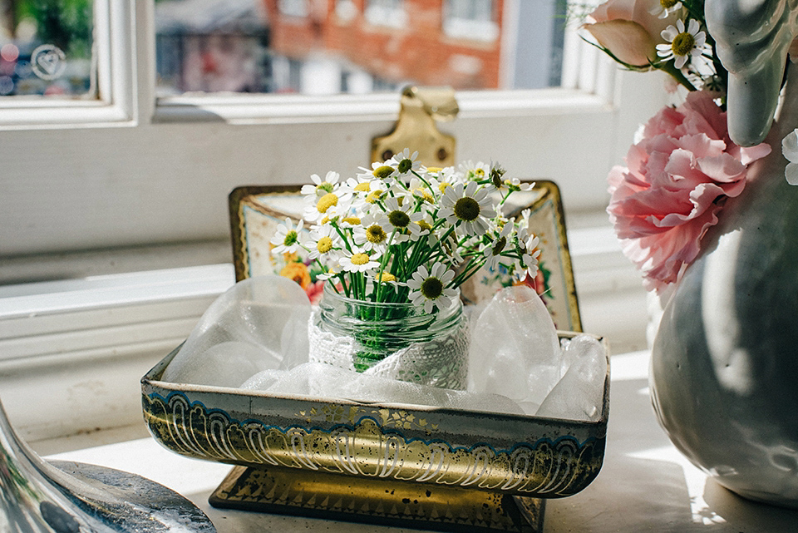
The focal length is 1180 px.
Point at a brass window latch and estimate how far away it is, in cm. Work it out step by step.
Location: (421, 127)
Edges: (383, 160), (451, 88)
Apparent size = √((451 - 383)² + (160 - 88)²) = 99 px
Real size ≈ 6.0 cm
Distance from the camera = focal length × real size / apparent size = 1180 × 6.0 / 99 = 71.5 cm
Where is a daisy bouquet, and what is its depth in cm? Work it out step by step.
Location: (408, 231)
Edges: (271, 241), (525, 226)
Apparent size = √((525 - 271)² + (241 - 226)²) = 254 px
Real size ≈ 10.9 cm
Distance from the camera = focal length × real size / apparent size = 1180 × 10.9 / 254 = 50.6 cm
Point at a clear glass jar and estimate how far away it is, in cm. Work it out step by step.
Location: (391, 337)
Edges: (312, 325), (466, 353)
Apparent size = √((466 - 312)² + (353 - 325)²) = 157 px
Real size ≈ 6.8 cm
Distance from the camera = focal length × real size / apparent size = 1180 × 6.8 / 157 = 51.1 cm
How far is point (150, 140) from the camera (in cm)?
65.3
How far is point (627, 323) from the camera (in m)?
0.751
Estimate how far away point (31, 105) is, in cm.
64.5
